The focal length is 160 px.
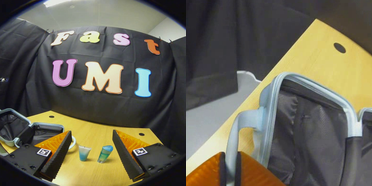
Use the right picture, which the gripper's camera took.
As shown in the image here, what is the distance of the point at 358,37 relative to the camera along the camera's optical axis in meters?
0.557

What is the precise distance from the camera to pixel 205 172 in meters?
0.090

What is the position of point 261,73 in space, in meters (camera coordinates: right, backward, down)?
(-0.126, -1.100, -0.158)

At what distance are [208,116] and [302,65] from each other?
0.805 metres

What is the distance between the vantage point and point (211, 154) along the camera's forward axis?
0.242m

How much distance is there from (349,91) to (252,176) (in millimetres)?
415

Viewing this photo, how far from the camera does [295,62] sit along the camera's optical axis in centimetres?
41.8

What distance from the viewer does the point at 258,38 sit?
81.4 centimetres

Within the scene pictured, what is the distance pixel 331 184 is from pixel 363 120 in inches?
6.40

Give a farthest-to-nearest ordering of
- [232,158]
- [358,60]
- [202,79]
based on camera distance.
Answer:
[202,79] → [358,60] → [232,158]

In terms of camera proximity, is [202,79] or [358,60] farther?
[202,79]

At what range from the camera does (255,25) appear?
0.737m

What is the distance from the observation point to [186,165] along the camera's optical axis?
21.2 centimetres

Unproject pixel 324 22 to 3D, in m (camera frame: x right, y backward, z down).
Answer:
(0.220, -0.586, -0.339)

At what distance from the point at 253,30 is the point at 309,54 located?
1.530 feet

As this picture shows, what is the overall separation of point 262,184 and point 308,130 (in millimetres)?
210

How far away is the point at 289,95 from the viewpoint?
30.4 centimetres

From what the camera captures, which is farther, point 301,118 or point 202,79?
point 202,79

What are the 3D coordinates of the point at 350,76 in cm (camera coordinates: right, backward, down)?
(24.4, -46.6, -5.8)

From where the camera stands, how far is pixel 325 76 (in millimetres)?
427

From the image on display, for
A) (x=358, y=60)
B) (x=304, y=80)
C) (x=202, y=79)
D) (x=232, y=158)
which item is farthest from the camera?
(x=202, y=79)

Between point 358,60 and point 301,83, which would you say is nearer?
point 301,83

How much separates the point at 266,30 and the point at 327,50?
39.3cm
